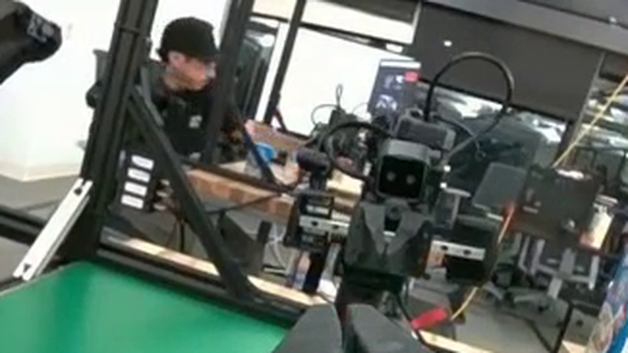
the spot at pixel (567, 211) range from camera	291.5cm.
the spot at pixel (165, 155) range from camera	80.6cm.
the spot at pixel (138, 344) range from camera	60.6cm.
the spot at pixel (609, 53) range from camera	282.4cm.
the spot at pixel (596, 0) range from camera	281.7cm.
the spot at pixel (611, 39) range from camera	281.1cm.
